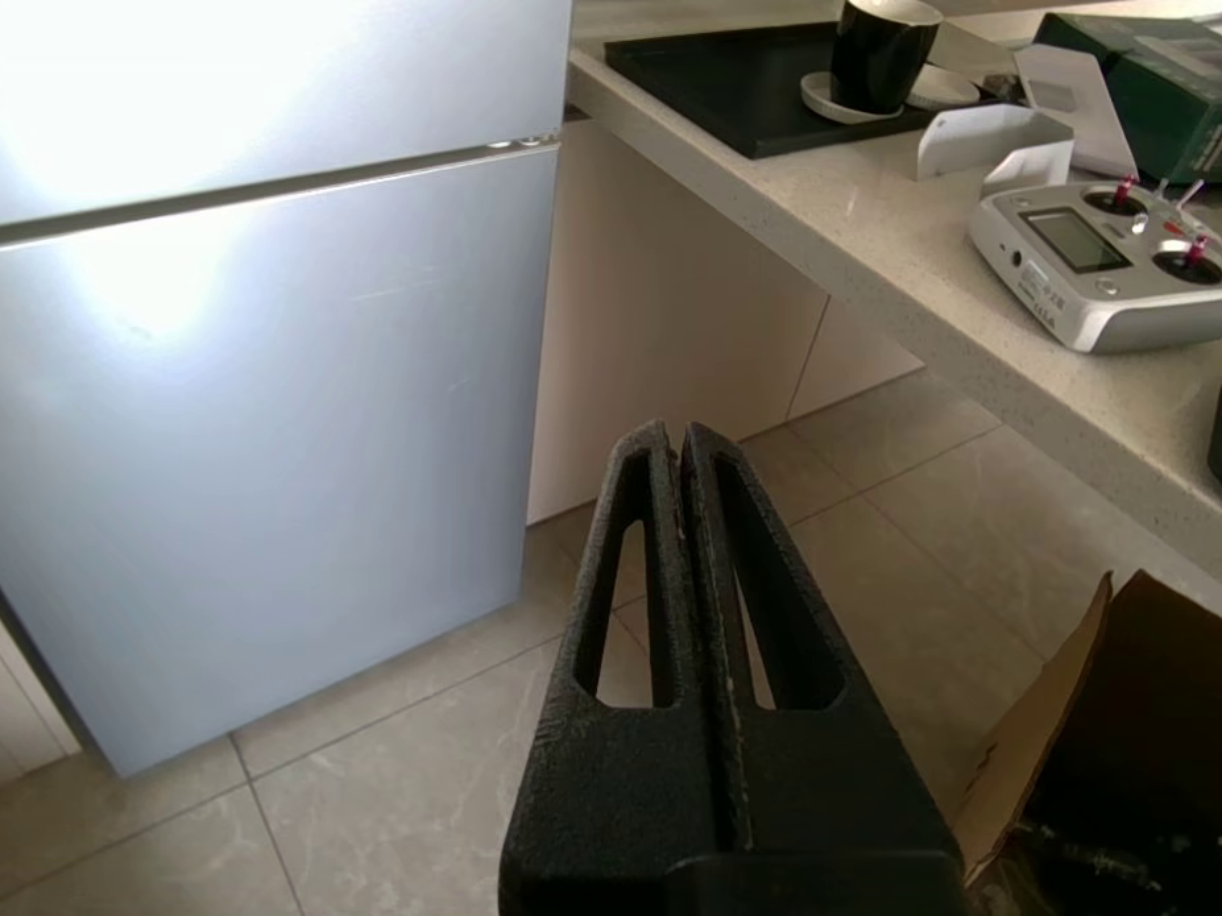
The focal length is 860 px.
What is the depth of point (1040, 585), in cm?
156.2
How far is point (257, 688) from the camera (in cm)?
114.7
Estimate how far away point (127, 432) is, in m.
0.796
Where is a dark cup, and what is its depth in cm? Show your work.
Pixel: (897, 41)
Edge pixels: (836, 42), (923, 64)
Apparent size = sqrt((923 - 836)^2 + (64 - 42)^2) = 90 px
True size ≈ 8.2 cm
Distance from the camera = focal length * true size / apparent size = 860 * 8.2 / 90 = 78.4 cm
